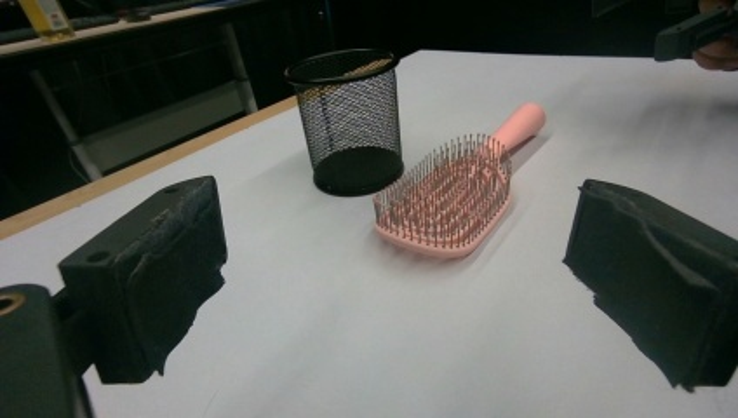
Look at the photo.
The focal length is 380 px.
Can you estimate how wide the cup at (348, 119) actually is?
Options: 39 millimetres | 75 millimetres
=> 75 millimetres
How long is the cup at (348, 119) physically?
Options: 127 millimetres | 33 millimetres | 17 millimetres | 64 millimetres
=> 127 millimetres
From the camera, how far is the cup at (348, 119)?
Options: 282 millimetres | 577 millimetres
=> 282 millimetres
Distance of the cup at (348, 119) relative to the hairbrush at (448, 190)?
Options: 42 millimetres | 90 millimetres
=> 90 millimetres
